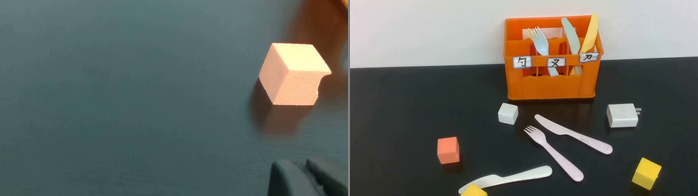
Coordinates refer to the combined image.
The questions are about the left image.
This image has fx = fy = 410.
1. Measure the width of the orange cube @ (294, 73) from the image. Answer in metres. A rough figure will do.
0.05
2. How far into the scene is the orange cube @ (294, 73), counting from the camera (metres)? A rough figure will do.
0.32
